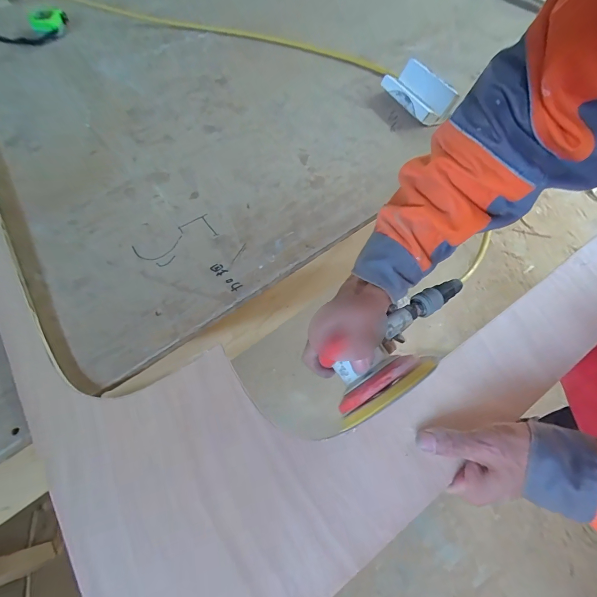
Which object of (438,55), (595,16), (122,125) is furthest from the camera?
(438,55)

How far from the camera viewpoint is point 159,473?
299 millimetres

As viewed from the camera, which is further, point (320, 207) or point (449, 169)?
point (320, 207)

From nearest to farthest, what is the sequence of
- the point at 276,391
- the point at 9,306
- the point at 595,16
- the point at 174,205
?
the point at 595,16, the point at 9,306, the point at 174,205, the point at 276,391

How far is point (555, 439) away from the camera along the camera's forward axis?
11.07 inches

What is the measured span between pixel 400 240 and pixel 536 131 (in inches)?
5.44

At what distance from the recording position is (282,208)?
45.8 cm

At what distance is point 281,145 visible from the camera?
540mm

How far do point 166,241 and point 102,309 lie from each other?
0.380 ft

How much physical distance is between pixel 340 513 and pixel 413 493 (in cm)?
7.2

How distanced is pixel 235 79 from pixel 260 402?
0.940 m

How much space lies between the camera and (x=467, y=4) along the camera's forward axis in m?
0.829

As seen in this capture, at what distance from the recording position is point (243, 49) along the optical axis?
2.300 ft

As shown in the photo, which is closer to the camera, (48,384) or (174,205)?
(48,384)

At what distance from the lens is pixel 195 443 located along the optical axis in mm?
315

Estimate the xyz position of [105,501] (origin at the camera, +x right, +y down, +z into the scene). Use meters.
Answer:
(-0.171, 0.179, 0.283)

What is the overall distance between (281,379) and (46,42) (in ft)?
3.596

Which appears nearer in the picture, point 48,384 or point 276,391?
point 48,384

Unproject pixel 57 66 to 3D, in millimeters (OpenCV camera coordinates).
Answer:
(-491, -474, 649)

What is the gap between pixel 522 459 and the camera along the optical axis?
0.276 m

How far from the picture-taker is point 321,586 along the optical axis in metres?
0.266

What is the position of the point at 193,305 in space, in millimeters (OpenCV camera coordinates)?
(-128, 8, 389)

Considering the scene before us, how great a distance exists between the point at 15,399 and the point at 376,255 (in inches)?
15.88
